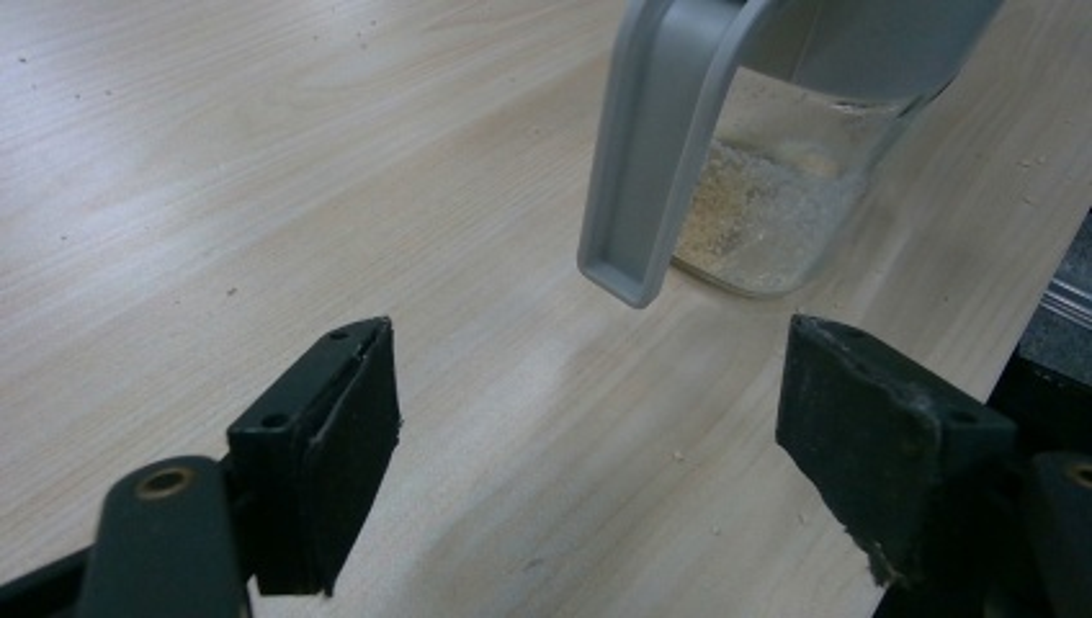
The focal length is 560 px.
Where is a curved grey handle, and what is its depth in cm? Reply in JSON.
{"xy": [681, 34], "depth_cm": 9.9}
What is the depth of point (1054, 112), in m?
0.244
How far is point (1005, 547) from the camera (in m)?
0.061
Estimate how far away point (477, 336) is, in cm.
16.1
